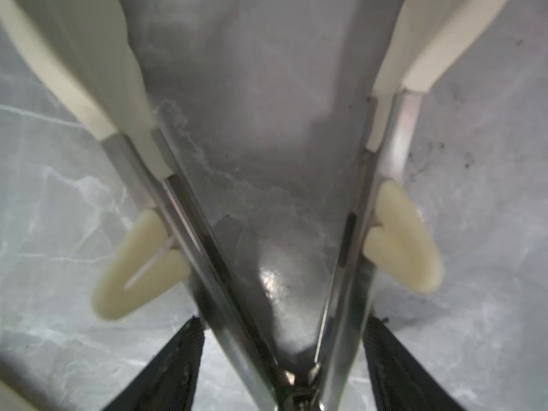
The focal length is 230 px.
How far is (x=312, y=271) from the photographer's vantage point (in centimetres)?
9.0

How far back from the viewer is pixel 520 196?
0.075 meters

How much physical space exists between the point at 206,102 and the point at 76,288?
0.302ft

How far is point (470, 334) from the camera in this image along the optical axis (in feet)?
0.306

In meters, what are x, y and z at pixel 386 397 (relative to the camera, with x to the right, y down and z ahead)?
(0.038, 0.061, 0.078)

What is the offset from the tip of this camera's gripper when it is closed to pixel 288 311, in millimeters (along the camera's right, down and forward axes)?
(4, -7, 1)

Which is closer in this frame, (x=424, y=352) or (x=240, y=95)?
(x=240, y=95)

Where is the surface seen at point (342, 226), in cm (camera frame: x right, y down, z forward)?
(2.5, 0.7, 8.3)

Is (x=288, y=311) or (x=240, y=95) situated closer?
(x=240, y=95)

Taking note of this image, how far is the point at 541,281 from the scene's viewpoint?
0.274 ft

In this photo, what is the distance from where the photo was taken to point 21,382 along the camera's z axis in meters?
0.120

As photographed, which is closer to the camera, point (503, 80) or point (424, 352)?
point (503, 80)

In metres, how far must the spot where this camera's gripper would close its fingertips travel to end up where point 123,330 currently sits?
0.070

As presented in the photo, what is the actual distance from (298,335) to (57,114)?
0.117 meters

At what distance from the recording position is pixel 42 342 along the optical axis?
0.365ft

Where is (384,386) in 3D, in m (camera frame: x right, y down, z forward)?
(0.037, 0.057, 0.078)

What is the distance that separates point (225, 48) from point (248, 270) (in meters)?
0.072

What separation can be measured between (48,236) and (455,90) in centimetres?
15.2

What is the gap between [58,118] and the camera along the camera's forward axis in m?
0.079

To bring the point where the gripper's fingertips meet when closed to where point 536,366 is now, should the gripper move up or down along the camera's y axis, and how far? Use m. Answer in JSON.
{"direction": "down", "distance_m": 0.017}

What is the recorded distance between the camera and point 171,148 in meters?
0.079

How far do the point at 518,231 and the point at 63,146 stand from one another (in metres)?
0.162

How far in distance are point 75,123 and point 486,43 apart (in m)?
0.130

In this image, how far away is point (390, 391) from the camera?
0.074m

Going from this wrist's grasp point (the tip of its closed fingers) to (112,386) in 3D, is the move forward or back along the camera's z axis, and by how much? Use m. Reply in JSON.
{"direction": "forward", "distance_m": 0.021}
